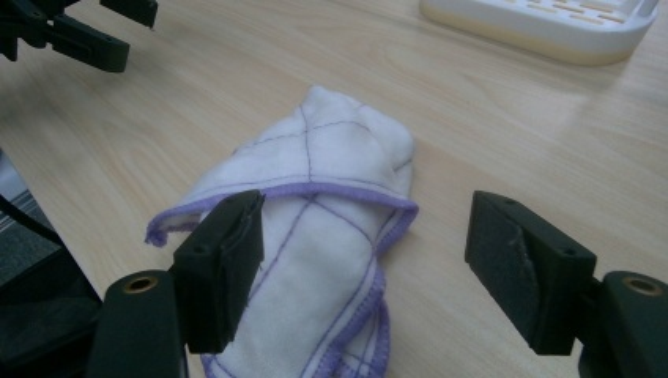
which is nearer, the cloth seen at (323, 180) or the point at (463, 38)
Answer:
the cloth seen at (323, 180)
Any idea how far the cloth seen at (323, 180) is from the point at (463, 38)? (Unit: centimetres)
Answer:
20.1 centimetres
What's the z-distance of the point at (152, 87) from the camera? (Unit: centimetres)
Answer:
28.6 centimetres
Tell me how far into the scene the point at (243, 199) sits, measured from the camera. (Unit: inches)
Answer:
3.7 inches
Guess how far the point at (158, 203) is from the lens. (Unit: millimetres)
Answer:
213 millimetres
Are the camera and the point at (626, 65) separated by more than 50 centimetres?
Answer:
no
